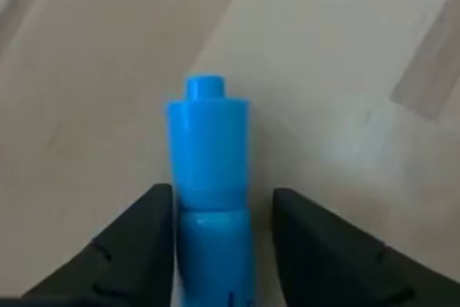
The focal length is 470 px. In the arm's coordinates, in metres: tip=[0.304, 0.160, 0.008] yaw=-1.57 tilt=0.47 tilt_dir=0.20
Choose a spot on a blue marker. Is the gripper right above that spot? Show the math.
Blue marker: at (205, 151)
Where the gripper would land: (229, 207)
Gap right in the image ≈ -0.004 m
Gap up in the image ≈ 0.012 m
Image right, in the arm's axes = (cos(yaw), sin(yaw)) = (cos(-1.57), sin(-1.57)) = (0.001, -1.000)
Image up, in the arm's axes = (-sin(yaw), cos(yaw)) = (1.000, 0.001)
Move = gap right × image right + gap up × image up = -0.004 × (0.001, -1.000) + 0.012 × (1.000, 0.001) = (0.012, 0.004) m
Target = tip + move = (0.304, 0.160) + (0.012, 0.004) = (0.316, 0.164) m
Length of the move = √(0.012² + 0.004²) = 0.013 m
Lined up (within 0.02 m)? 0.013 < 0.02, so yes
